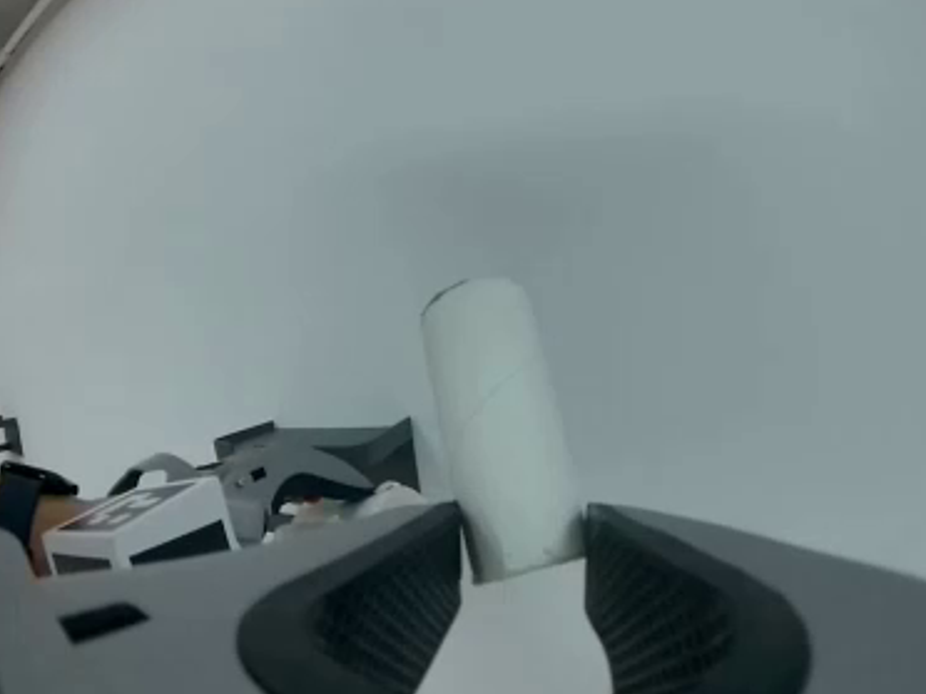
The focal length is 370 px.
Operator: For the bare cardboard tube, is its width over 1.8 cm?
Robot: Yes
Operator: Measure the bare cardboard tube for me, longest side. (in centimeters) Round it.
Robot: 9
